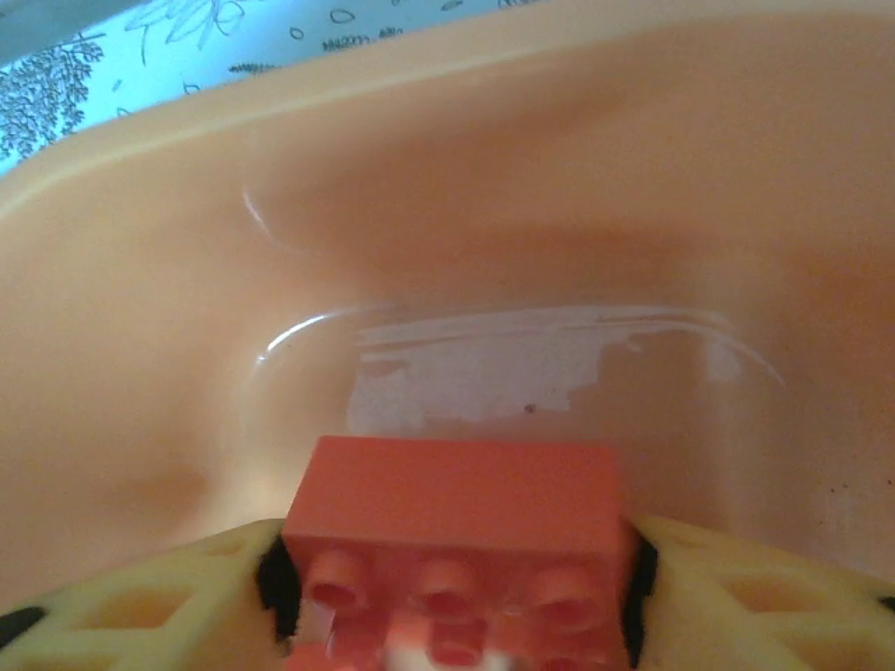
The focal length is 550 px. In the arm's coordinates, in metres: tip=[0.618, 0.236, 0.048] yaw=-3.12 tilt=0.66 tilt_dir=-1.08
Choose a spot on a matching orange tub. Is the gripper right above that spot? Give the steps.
Matching orange tub: at (140, 350)
Where the gripper would land: (458, 543)
Gap right in the image: about -0.053 m
Gap up in the image: about 0.034 m
Image right, in the arm's axes = (cos(yaw), sin(yaw)) = (cos(-3.12), sin(-3.12)) = (-1.000, -0.022)
Image up, in the arm's axes = (-sin(yaw), cos(yaw)) = (0.022, -1.000)
Move = gap right * image right + gap up * image up = -0.053 * (-1.000, -0.022) + 0.034 * (0.022, -1.000) = (0.054, -0.033) m
Target = tip + move = (0.618, 0.236) + (0.054, -0.033) = (0.672, 0.203) m
Length of the move = sqrt(0.054^2 + (-0.033)^2) = 0.063 m
Lined up (within 0.02 m)? 0.063 >= 0.02, so no
